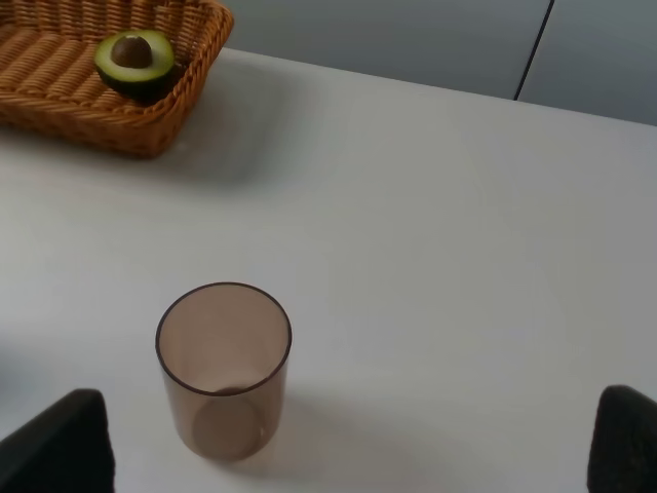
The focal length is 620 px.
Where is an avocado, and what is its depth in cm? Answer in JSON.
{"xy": [134, 60], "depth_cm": 54.0}
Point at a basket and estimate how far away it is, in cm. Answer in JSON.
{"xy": [155, 128], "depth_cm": 48.8}
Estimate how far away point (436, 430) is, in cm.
39.4
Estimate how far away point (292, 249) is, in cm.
48.5
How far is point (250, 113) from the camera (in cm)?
59.2
